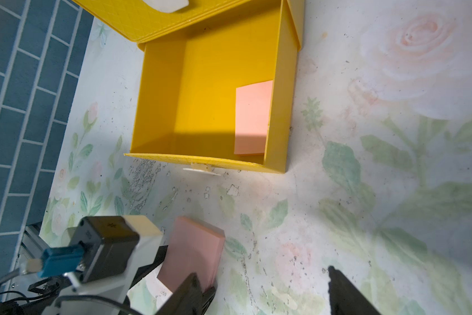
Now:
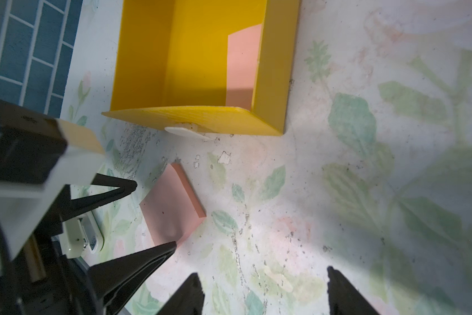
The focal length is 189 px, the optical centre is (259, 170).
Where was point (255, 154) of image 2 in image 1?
[261, 188]
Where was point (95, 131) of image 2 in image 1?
[102, 159]
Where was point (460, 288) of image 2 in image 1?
[429, 300]
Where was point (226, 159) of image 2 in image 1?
[234, 191]
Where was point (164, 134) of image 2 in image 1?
[174, 166]
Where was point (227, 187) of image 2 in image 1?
[235, 216]
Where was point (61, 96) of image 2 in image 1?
[63, 123]
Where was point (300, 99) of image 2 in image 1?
[298, 143]
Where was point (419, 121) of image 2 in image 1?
[393, 167]
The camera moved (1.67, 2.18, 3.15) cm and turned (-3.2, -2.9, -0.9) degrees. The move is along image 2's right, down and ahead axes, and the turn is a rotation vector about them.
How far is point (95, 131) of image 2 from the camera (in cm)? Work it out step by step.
Same point in image 1: (102, 159)
Lens distortion: small
With the camera's turn undone = (102, 159) rotated by (3.2, 2.9, 0.9) degrees = (117, 147)
Parallax in x = 117 − 95 = 22 px
Pixels from centre = 117 − 259 = -142 px
Depth = (focal length × move right − pixels from centre × move ahead) ÷ parallax = (189 × 1.67 − (-142) × 3.15) ÷ 22 = (315.63 − (-447.3)) ÷ 22 = 762.93 ÷ 22 = 34.7 cm
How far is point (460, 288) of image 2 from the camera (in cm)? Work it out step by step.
Same point in image 1: (429, 300)
Lens distortion: small, but non-square pixels can throw off triangulation
Depth ≈ 11.2 cm
